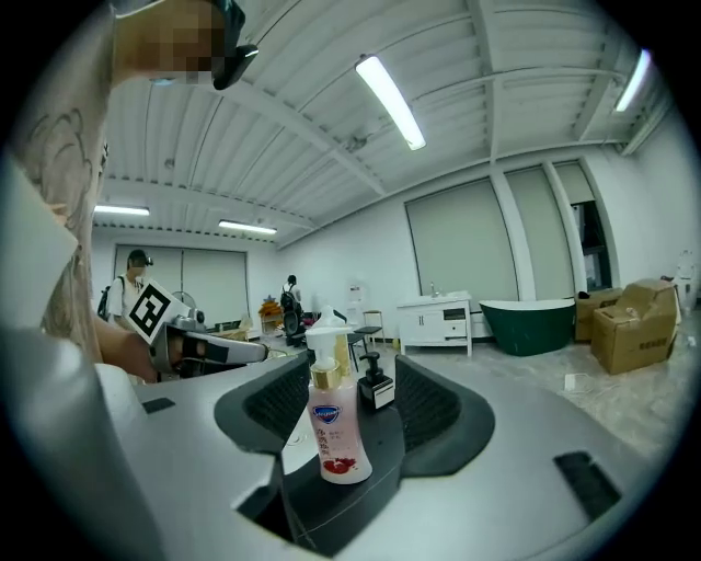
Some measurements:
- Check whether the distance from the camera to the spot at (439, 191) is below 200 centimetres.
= No.
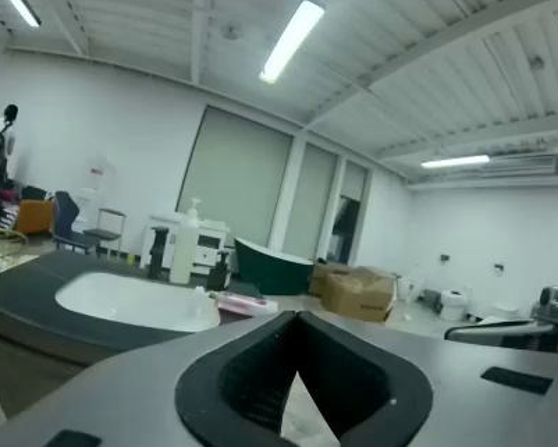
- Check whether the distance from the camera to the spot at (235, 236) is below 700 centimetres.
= Yes.
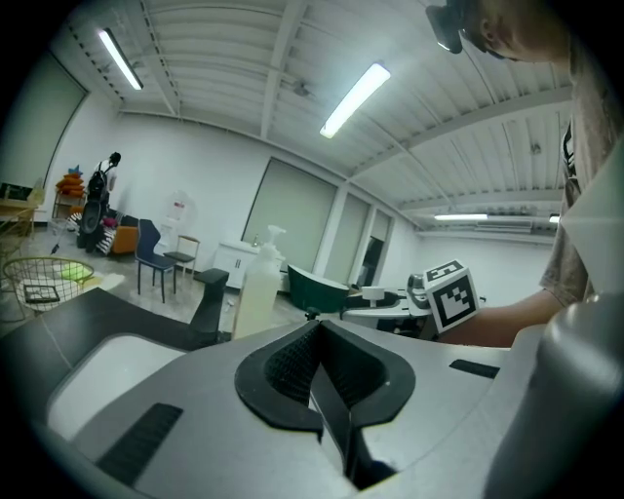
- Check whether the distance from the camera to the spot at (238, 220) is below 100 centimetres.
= No.
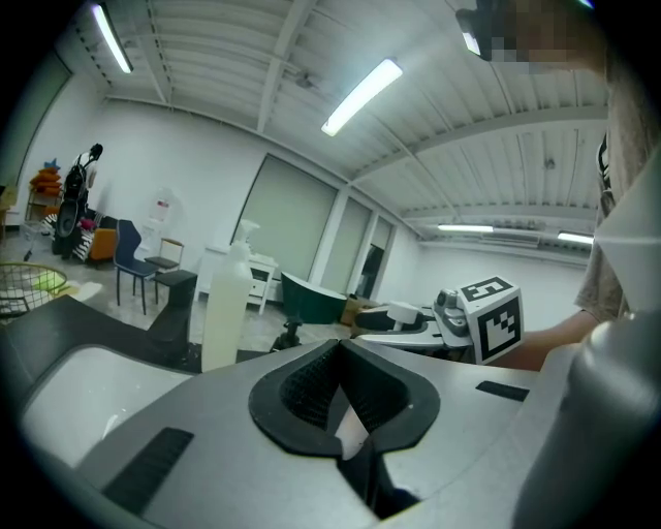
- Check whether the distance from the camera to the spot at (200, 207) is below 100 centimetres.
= No.
